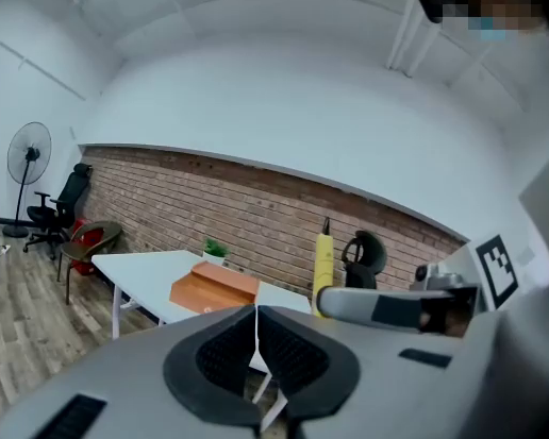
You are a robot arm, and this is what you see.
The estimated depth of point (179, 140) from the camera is 1.05 metres.
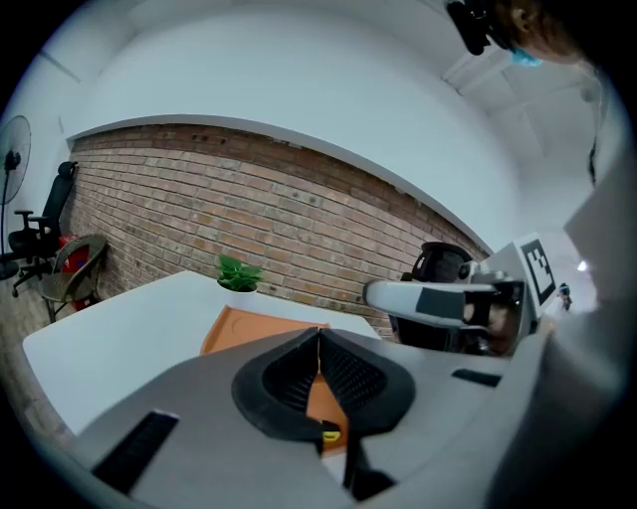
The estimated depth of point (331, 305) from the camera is 0.78 metres.
